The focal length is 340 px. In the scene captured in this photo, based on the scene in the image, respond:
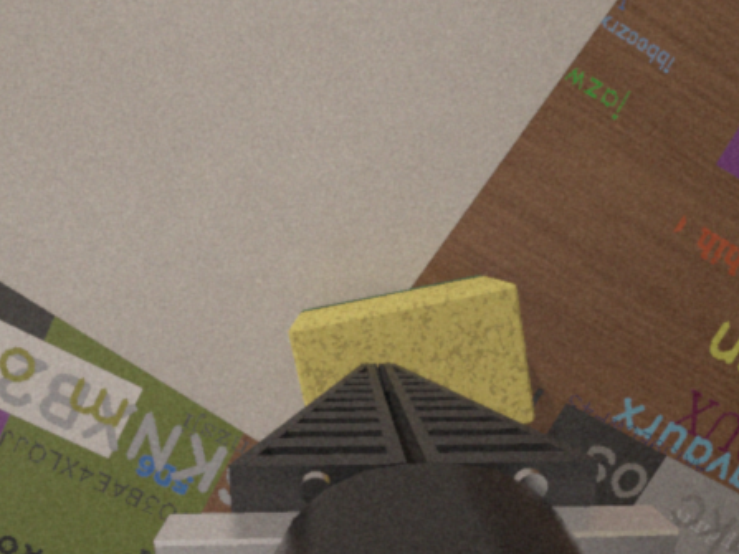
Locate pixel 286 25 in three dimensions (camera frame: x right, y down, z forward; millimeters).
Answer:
(-40, -121, 164)

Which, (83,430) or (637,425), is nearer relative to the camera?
(83,430)

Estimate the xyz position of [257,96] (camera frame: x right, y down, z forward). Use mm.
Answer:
(-55, -88, 166)

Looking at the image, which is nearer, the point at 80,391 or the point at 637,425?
the point at 80,391

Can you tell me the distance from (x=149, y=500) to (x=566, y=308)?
25.3 centimetres

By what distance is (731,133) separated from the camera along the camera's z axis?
18.5cm

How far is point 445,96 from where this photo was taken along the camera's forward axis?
0.567ft

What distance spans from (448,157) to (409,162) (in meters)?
0.02

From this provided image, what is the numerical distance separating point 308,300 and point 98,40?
6.26 inches

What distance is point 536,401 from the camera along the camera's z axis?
0.19 meters

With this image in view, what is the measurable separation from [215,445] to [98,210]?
0.451 feet

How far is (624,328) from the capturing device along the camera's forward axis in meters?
0.19

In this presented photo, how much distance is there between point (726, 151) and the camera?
18.6 centimetres

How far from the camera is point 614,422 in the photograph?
19.8 cm

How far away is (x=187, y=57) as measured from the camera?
162 millimetres

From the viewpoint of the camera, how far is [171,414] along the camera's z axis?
0.589 ft
